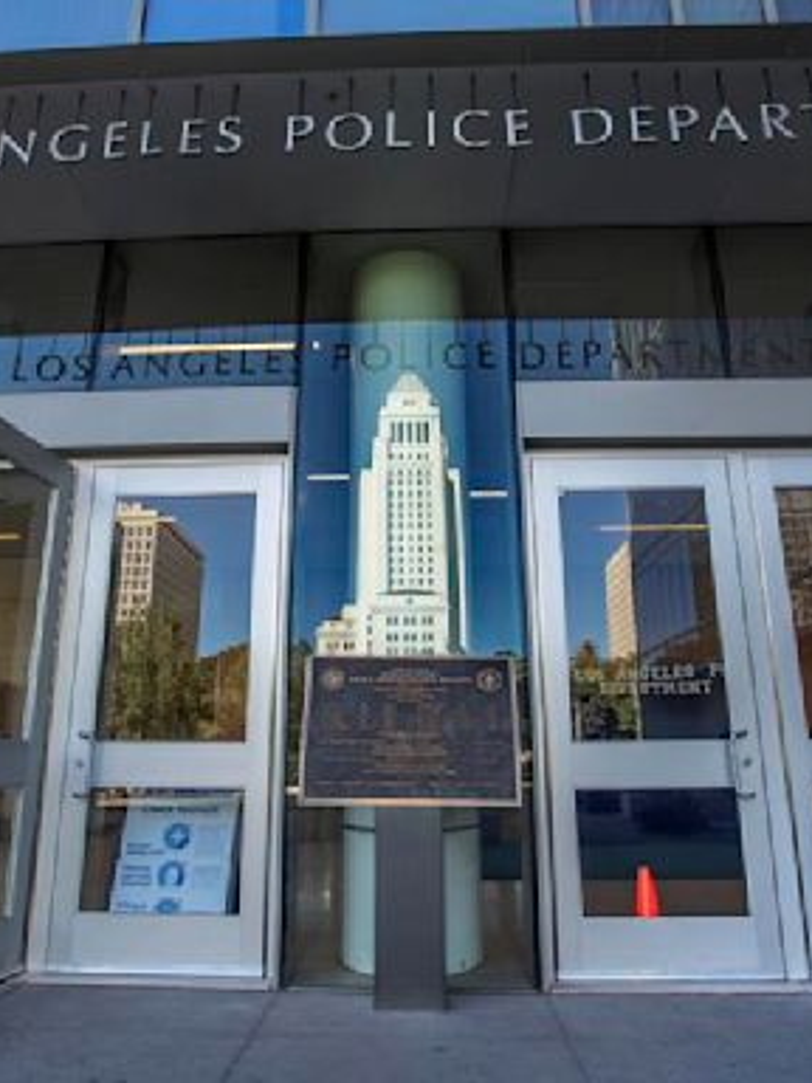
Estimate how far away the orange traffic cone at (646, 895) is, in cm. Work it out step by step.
Opposite edges: (646, 865), (646, 919)
Real size: about 26.0 cm
Size in the image = 919 - 865 = 54 px
Focal length: about 810 px
Depth = focal length * real size / size in the image = 810 * 26.0 / 54 = 390.0 cm
